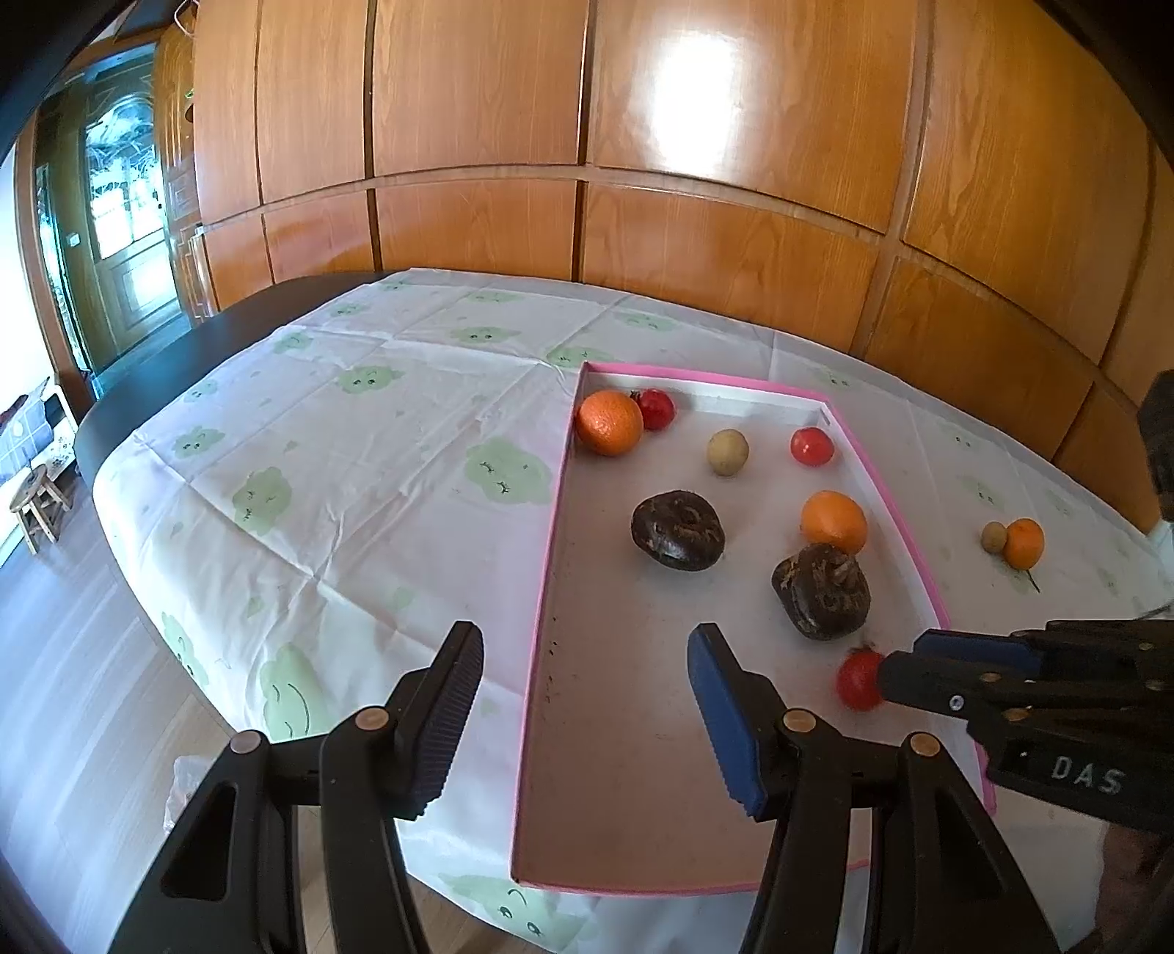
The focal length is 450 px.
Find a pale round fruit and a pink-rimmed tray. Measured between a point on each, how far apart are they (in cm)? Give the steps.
Pale round fruit: at (727, 452), depth ≈ 25.0 cm
Pink-rimmed tray: at (625, 806), depth ≈ 13.2 cm
Offset in the image plane ≈ 15.3 cm
Depth offset = 25.0 - 13.2 = 11.8 cm
Distance = √(offset in the image plane² + depth offset²) = √(15.3² + 11.8²) = 19.3 cm
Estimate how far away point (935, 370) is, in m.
0.42
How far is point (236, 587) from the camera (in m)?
0.18
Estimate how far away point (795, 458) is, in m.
0.27
